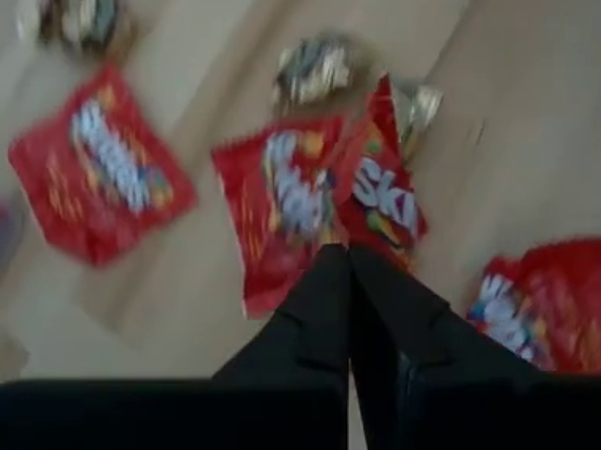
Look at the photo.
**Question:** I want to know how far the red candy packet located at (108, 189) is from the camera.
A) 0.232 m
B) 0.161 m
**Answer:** A)

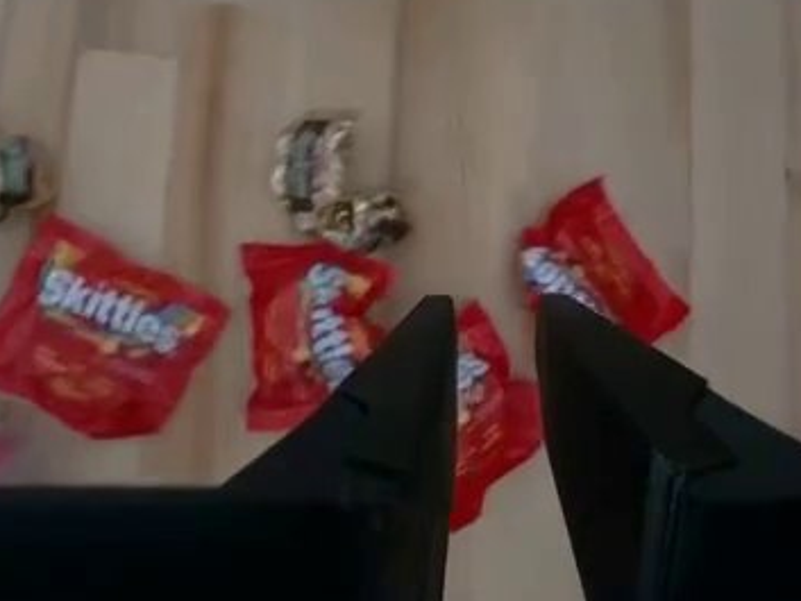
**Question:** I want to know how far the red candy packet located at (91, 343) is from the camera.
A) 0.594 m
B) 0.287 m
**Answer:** B)

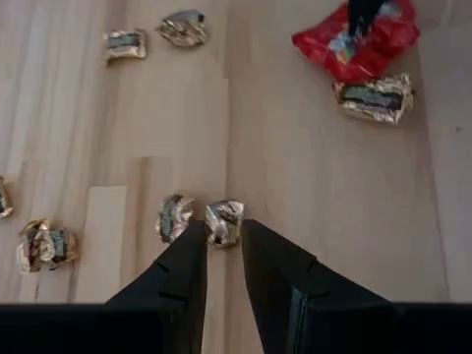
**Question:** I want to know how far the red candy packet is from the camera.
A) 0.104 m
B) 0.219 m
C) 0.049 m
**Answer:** B)

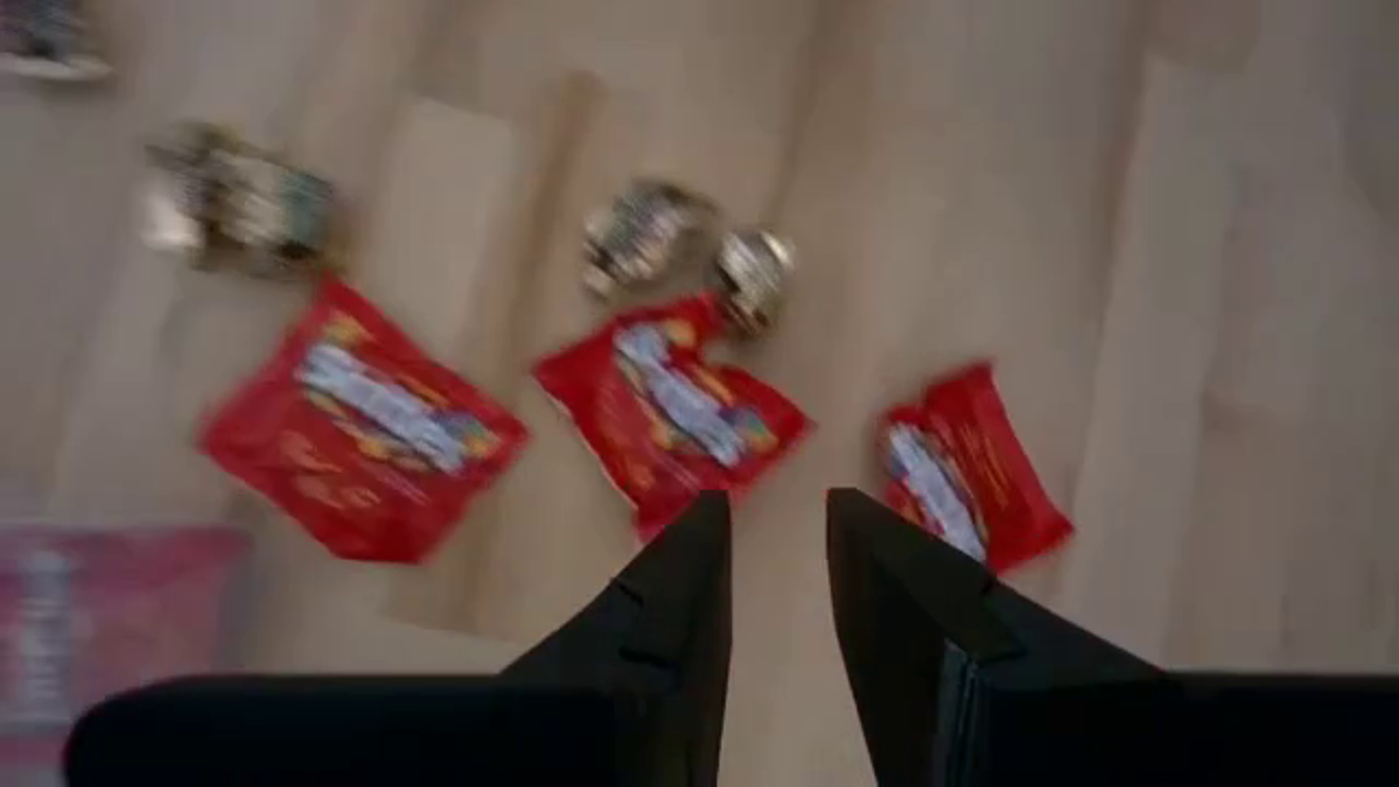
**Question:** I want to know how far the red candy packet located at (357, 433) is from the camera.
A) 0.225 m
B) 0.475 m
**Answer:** A)

